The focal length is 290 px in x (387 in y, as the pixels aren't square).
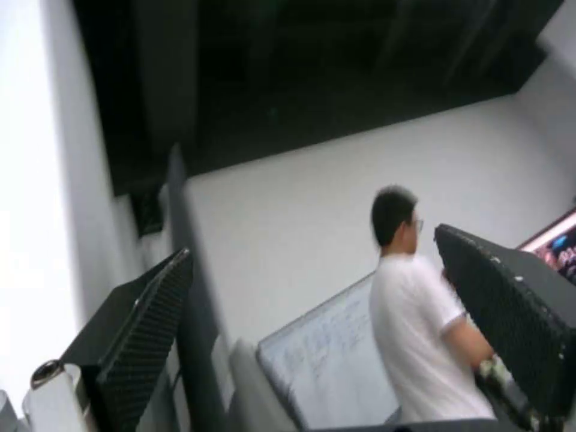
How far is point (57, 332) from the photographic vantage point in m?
0.479

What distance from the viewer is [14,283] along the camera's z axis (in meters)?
0.484

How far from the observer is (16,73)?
1.990ft

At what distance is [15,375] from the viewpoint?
44.5 cm

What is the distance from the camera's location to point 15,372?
44.7cm

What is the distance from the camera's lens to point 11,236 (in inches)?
19.97

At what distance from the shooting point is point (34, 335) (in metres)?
0.467
